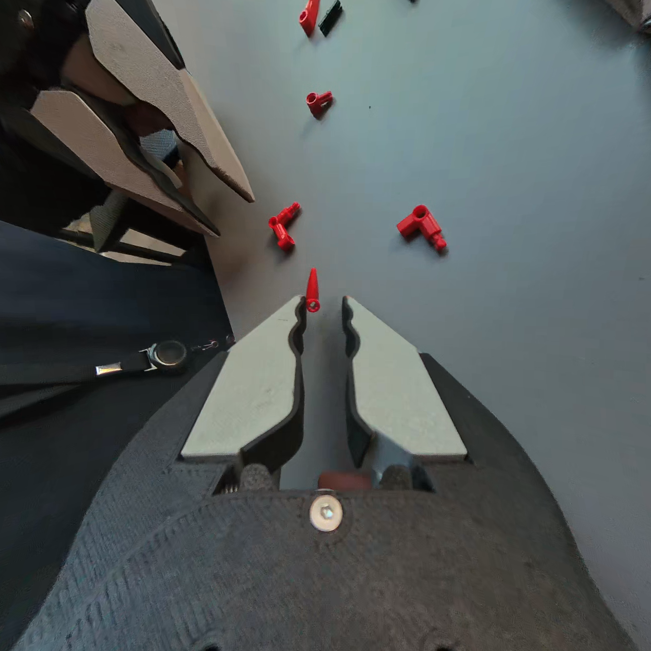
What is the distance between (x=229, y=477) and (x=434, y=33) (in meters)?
0.21

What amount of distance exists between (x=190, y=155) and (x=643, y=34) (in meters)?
0.28

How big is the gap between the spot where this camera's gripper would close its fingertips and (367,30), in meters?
0.16

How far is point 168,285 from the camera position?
269mm

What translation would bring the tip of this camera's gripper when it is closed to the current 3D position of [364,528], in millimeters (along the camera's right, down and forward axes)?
(7, 50, -105)

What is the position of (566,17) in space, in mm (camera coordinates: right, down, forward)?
(97, -124, 110)

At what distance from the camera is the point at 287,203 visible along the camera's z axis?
0.18m

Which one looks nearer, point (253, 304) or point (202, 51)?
point (253, 304)

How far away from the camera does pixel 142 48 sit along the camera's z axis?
0.423ft

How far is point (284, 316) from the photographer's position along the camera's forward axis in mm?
115

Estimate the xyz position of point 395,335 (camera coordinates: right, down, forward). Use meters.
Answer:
(0.027, 0.004, 0.104)

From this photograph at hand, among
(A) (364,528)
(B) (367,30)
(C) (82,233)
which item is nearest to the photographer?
(A) (364,528)

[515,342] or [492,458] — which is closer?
[492,458]

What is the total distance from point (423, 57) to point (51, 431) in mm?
309

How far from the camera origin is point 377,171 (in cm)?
14.9

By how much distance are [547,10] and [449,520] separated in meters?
0.19

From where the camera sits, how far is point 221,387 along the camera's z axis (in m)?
0.08

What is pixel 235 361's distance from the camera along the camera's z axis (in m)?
0.09

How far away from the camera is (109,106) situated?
15.5 cm

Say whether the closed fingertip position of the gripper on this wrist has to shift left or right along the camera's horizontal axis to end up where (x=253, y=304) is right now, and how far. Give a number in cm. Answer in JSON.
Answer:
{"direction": "left", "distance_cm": 5.0}

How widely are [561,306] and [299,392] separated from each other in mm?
107

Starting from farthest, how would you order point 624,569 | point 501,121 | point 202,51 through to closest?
1. point 202,51
2. point 501,121
3. point 624,569

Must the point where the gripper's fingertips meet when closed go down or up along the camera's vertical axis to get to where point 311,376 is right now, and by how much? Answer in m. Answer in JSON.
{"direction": "down", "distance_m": 0.045}

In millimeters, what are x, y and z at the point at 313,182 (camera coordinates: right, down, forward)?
(-7, -89, 171)

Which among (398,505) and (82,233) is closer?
(398,505)

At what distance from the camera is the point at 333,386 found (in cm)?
15.7

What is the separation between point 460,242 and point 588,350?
0.06 meters
